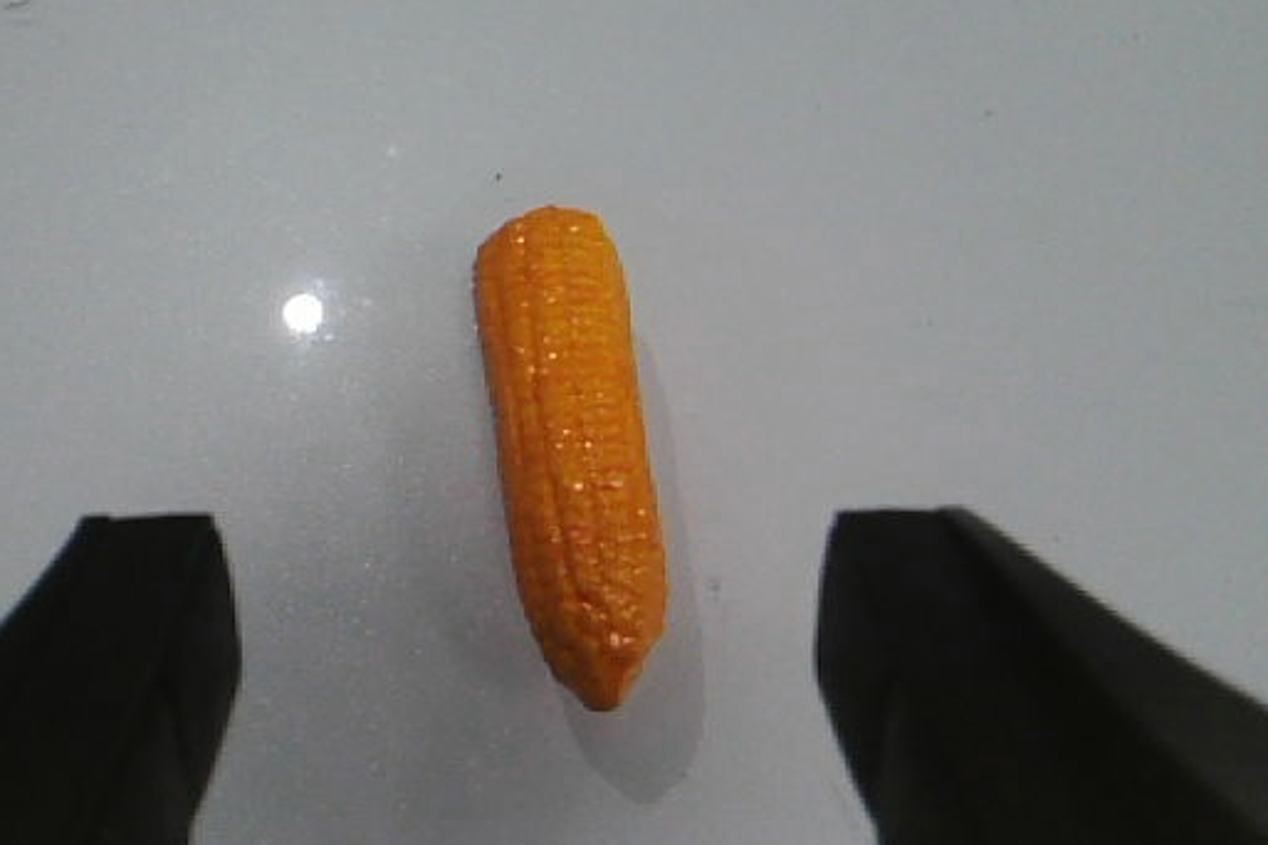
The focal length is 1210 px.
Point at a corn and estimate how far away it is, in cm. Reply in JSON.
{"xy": [572, 458], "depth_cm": 30.1}
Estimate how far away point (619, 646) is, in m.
0.28
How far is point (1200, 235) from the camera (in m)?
0.37
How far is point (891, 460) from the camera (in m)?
0.34
